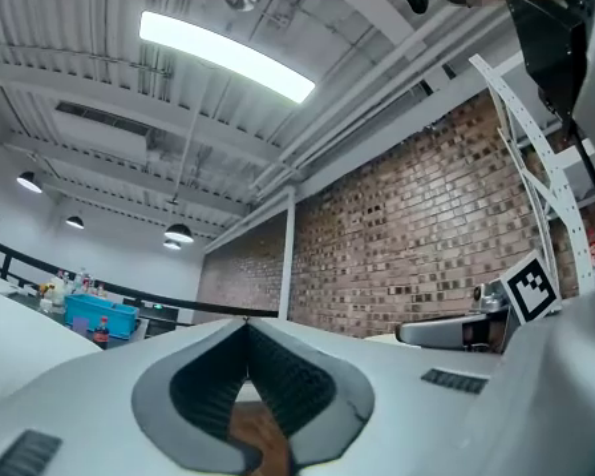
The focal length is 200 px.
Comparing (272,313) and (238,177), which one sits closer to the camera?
(272,313)

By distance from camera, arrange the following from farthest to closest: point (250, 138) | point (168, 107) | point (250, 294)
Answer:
point (250, 294) → point (250, 138) → point (168, 107)

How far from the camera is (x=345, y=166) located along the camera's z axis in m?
2.11

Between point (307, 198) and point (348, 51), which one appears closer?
point (348, 51)

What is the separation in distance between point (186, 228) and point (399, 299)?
3.10m

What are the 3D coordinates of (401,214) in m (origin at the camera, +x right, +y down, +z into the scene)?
(0.811, -0.163, 1.526)

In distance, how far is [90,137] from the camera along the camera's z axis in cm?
155.6

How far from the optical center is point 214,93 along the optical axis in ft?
5.46

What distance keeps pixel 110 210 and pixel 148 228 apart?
1079mm

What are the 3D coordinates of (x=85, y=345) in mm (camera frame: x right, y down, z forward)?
(-405, 240, 246)

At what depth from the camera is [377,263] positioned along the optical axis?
162.0cm

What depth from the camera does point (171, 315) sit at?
5.78m

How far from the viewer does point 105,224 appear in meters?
3.52

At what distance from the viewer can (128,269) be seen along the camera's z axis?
3748mm

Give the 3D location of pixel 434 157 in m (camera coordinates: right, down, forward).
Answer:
(1.050, -0.557, 1.344)

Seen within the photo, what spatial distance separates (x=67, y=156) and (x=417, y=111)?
519.3 centimetres

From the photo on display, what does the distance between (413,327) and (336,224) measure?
187.5 centimetres

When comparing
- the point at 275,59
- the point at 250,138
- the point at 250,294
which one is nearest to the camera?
the point at 275,59

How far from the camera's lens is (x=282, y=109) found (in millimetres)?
1936

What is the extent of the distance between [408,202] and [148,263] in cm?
523.4

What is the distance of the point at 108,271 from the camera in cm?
344.5

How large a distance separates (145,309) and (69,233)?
11.044 ft
